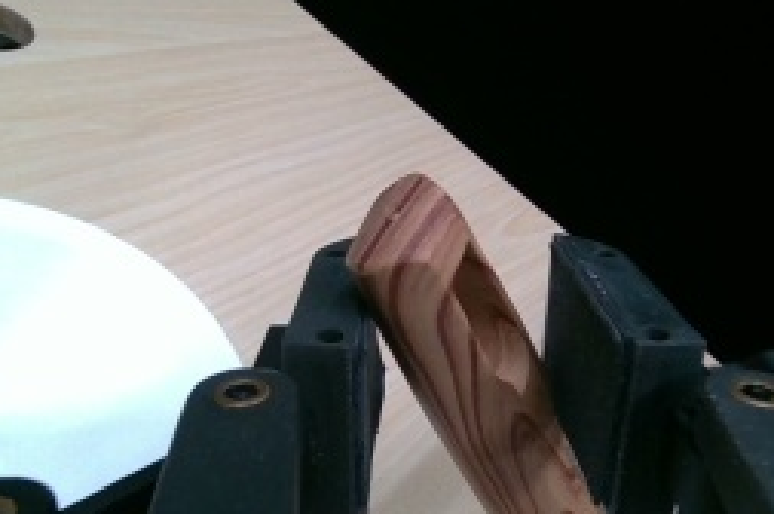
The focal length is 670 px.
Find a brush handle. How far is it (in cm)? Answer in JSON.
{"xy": [460, 344], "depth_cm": 9.5}
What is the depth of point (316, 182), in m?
0.394
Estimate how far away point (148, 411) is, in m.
0.239
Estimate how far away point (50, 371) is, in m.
0.232
